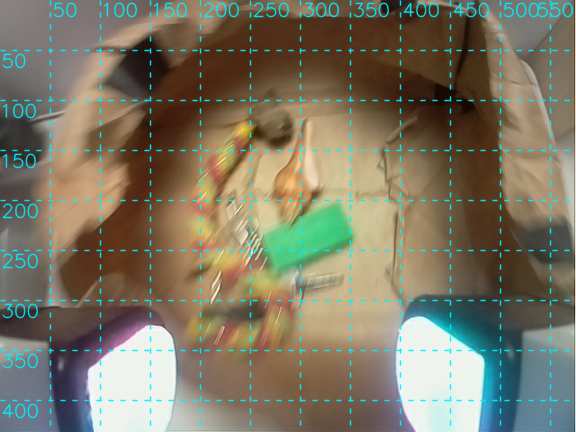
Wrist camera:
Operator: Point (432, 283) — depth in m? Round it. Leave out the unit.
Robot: 0.20
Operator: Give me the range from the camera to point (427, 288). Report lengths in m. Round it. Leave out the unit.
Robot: 0.20
